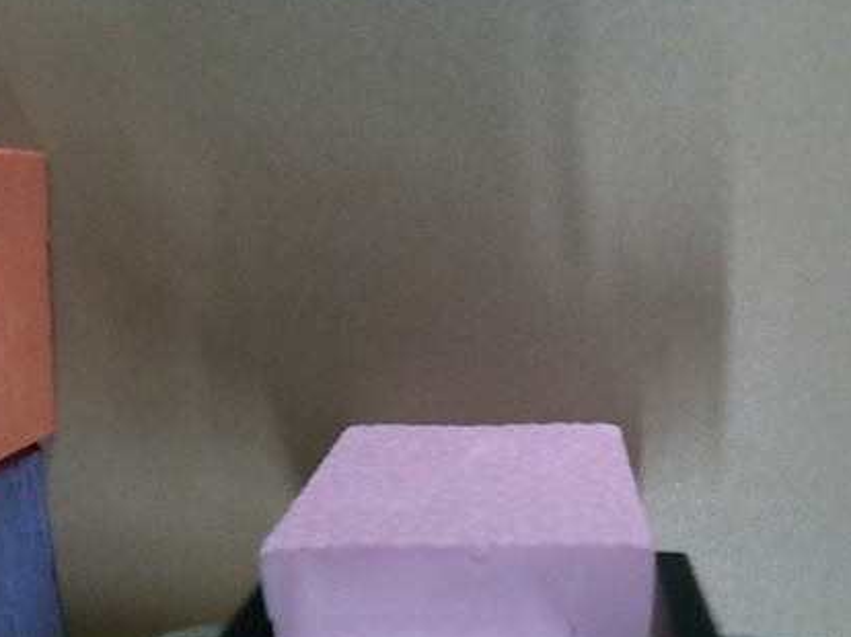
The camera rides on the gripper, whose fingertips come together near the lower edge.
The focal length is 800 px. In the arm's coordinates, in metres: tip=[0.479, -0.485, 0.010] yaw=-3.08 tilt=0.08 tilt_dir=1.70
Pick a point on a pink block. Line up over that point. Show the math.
Pink block: pixel (459, 613)
Where the gripper would land: (486, 612)
Gap right in the picture ~ 0.000 m
Gap up in the picture ~ 0.025 m
Picture right, in the arm's axes = (cos(yaw), sin(yaw)) = (cos(-3.08), sin(-3.08)) = (-0.998, -0.062)
Picture up, in the arm's axes = (-sin(yaw), cos(yaw)) = (0.062, -0.998)
Move = gap right * picture right + gap up * picture up = 0.000 * (-0.998, -0.062) + 0.025 * (0.062, -0.998) = (0.002, -0.025) m
Goal = tip + move = (0.479, -0.485) + (0.002, -0.025) = (0.481, -0.510) m
Distance to move = sqrt(0.002**2 + (-0.025)**2) = 0.025 m
Already lined up (within 0.02 m)? 0.025 >= 0.02, so no
